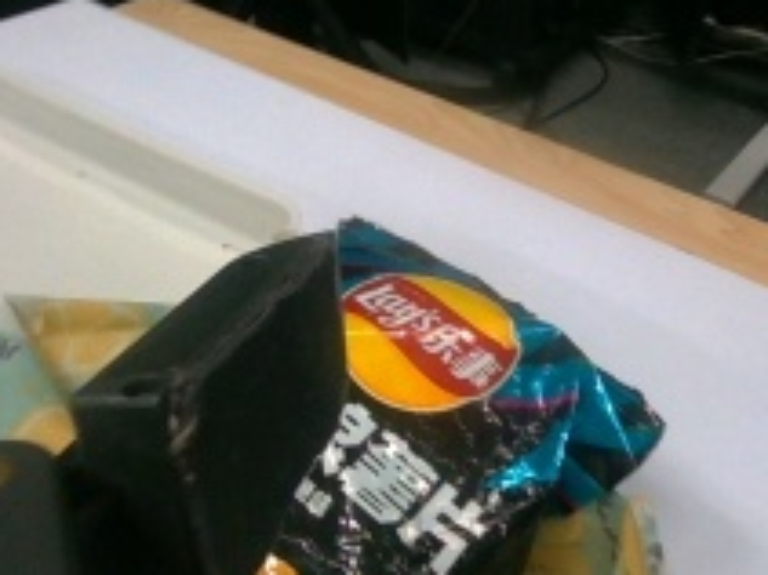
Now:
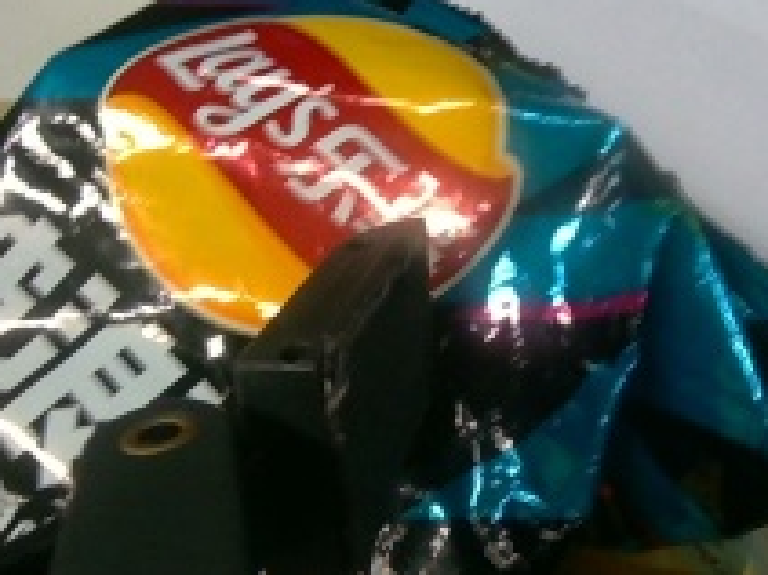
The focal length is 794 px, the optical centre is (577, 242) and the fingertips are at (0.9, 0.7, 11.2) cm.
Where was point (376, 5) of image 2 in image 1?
[420, 265]
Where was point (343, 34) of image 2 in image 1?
[443, 290]
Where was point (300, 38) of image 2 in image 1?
[415, 288]
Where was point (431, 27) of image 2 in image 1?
[459, 281]
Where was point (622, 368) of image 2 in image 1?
[565, 428]
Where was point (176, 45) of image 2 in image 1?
[360, 290]
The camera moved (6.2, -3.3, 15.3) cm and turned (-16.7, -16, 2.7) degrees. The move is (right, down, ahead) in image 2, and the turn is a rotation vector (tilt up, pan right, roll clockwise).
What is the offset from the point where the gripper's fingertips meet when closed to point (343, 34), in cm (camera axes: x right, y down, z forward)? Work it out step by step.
Match in image 1: (443, 290)
Lens distortion: small
Corrected for the turn = (443, 290) rotated by (16.7, 16, -2.7) degrees = (664, 55)
Shift in x = 664 − 343 = 321 px
Pixels from centre = 664 − 577 = 87 px
Depth = (focal length × move right − pixels from centre × move ahead) ÷ shift = (794 × 6.2 − 87 × 15.3) ÷ 321 = (4922.8 − 1331.1) ÷ 321 = 3591.7 ÷ 321 = 11.2 cm
Right of the camera = (x − centre x) × depth ÷ focal length = (343 − 577) × 11.2 ÷ 794 = -3.3 cm
Down from the camera = (y − centre y) × depth ÷ focal length = (34 − 242) × 11.2 ÷ 794 = -2.9 cm
From the fingertips = (right, down, depth) − fingertips = (-3.3, -2.9, 11.2) − (0.9, 0.7, 11.2) = (-4.2, -3.6, 0.0) cm
Between the fingers? no
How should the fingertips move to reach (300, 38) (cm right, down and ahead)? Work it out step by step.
Match in image 1: (415, 288)
Lens distortion: small
Corrected for the turn = (415, 288) rotated by (16.7, 16, -2.7) degrees = (636, 55)
Shift in x = 636 − 300 = 336 px
Pixels from centre = 636 − 577 = 59 px
Depth = (focal length × move right − pixels from centre × move ahead) ÷ shift = (794 × 6.2 − 59 × 15.3) ÷ 336 = (4922.8 − 902.7) ÷ 336 = 4020.1 ÷ 336 = 12.0 cm
Right of the camera = (x − centre x) × depth ÷ focal length = (300 − 577) × 12.0 ÷ 794 = -4.2 cm
Down from the camera = (y − centre y) × depth ÷ focal length = (38 − 242) × 12.0 ÷ 794 = -3.1 cm
From the fingertips = (right, down, depth) − fingertips = (-4.2, -3.1, 12.0) − (0.9, 0.7, 11.2) = (-5.1, -3.8, 0.8) cm
Between the fingers? no
